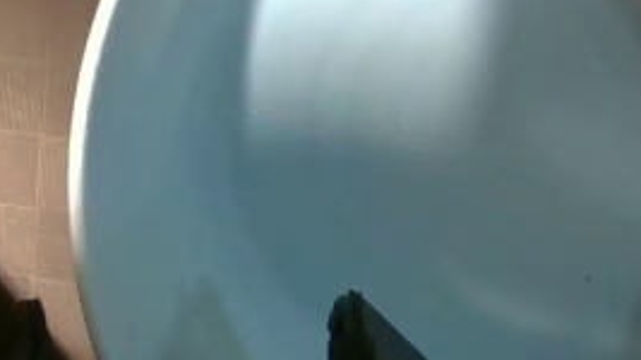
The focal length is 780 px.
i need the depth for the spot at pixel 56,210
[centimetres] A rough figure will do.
13 cm

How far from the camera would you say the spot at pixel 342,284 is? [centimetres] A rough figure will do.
13 cm

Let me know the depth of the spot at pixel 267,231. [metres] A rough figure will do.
0.13 m

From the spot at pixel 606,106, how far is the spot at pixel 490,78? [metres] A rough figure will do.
0.02 m

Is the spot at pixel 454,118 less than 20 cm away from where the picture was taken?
yes

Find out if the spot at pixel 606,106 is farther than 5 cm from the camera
yes

